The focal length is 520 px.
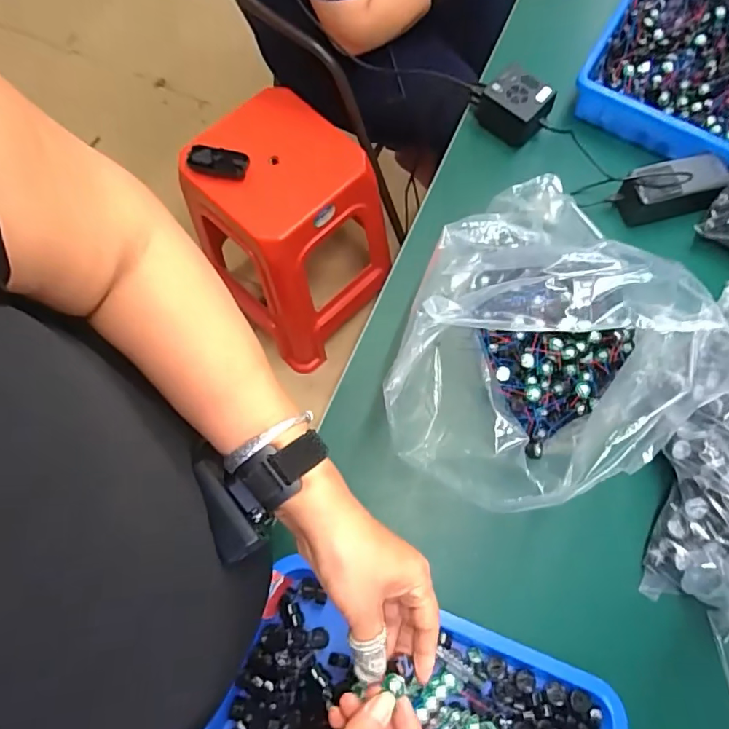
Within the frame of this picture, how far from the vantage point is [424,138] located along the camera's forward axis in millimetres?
1147

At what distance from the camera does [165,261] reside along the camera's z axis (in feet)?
1.008

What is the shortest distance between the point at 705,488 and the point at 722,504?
0.067ft

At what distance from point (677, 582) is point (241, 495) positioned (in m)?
0.466

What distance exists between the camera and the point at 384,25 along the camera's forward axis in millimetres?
951

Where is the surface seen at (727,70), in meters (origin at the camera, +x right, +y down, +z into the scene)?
(0.504, -0.401, 0.724)

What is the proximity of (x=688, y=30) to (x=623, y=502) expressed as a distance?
0.690 meters

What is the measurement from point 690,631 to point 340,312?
39.23 inches

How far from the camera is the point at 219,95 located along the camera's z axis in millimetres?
1904

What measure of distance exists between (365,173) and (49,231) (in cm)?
91.1

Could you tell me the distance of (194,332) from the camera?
315 mm

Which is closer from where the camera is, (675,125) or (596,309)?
(596,309)

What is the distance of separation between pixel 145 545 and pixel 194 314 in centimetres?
13.1

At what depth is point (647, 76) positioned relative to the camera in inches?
29.64

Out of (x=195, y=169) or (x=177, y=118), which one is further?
(x=177, y=118)

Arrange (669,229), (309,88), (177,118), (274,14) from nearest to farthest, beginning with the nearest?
1. (669,229)
2. (274,14)
3. (309,88)
4. (177,118)

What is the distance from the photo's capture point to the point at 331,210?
3.471 feet

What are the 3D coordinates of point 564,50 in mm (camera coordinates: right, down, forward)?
(380, -579, 1010)

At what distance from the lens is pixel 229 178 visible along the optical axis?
1060 millimetres

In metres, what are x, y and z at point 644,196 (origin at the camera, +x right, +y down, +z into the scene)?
(0.351, -0.205, 0.643)

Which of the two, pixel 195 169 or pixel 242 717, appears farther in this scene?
pixel 195 169

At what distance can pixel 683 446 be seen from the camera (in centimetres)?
51.2

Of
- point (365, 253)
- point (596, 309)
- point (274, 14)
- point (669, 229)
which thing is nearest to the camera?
point (596, 309)
